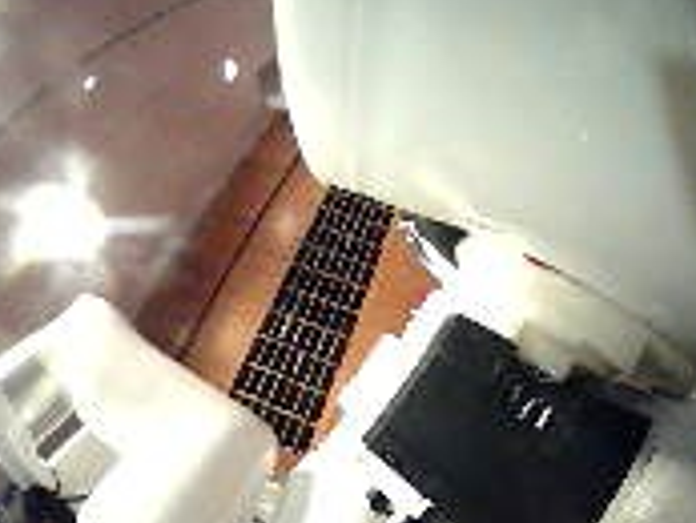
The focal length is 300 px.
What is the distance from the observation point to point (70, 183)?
62.89 inches

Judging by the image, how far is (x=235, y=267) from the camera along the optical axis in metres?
3.153

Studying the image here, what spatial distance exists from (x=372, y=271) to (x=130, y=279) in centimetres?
249.5

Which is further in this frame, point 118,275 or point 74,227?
point 118,275

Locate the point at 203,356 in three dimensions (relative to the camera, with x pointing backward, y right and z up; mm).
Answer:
(-2658, -1404, -895)

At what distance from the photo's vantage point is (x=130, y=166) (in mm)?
2130

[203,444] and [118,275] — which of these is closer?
[203,444]

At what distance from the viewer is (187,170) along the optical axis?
112.95 inches

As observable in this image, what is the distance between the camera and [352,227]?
3.614m

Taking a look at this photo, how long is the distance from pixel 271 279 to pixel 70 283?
6.272 ft

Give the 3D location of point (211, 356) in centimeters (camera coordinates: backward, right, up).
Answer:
(-267.0, -132.1, -89.4)

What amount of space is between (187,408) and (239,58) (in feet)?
12.536

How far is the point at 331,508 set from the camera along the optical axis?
158mm

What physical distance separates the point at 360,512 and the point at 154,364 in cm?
18.2

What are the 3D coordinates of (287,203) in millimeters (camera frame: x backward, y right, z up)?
(-3637, -698, 712)

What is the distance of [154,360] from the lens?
19.1 centimetres

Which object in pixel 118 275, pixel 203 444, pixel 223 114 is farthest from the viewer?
pixel 223 114

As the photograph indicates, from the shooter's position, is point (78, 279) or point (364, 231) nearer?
point (78, 279)

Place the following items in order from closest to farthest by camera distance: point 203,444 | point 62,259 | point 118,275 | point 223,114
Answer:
point 203,444, point 62,259, point 118,275, point 223,114

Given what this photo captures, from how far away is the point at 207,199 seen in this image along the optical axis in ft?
11.131

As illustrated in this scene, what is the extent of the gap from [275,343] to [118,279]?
5.379ft

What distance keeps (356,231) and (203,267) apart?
1763 millimetres

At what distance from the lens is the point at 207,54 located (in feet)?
8.188
